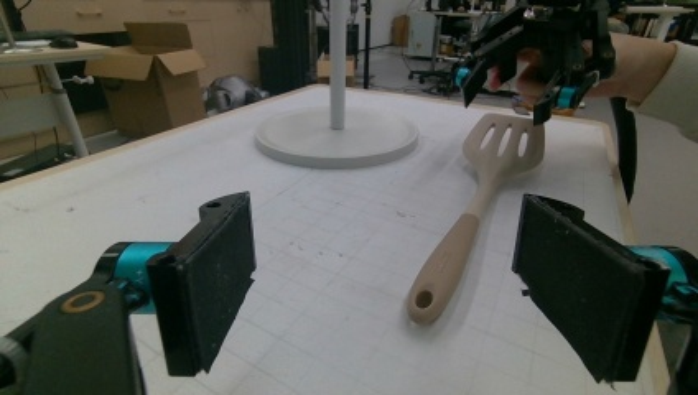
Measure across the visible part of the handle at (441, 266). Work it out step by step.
Actual size ≈ 2.1 cm
Endpoints: (428, 259), (459, 277)
Apparent size = √((459 − 428)² + (277 − 259)²) = 36 px
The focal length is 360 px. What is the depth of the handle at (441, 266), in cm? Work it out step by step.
Distance from the camera = focal length × actual size / apparent size = 360 × 2.1 / 36 = 21.0 cm
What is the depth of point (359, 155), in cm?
38.1
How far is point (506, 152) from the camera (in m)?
0.360
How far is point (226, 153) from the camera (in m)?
0.414
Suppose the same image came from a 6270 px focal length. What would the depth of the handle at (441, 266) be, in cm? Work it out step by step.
Distance from the camera = focal length × actual size / apparent size = 6270 × 2.1 / 36 = 365.8 cm
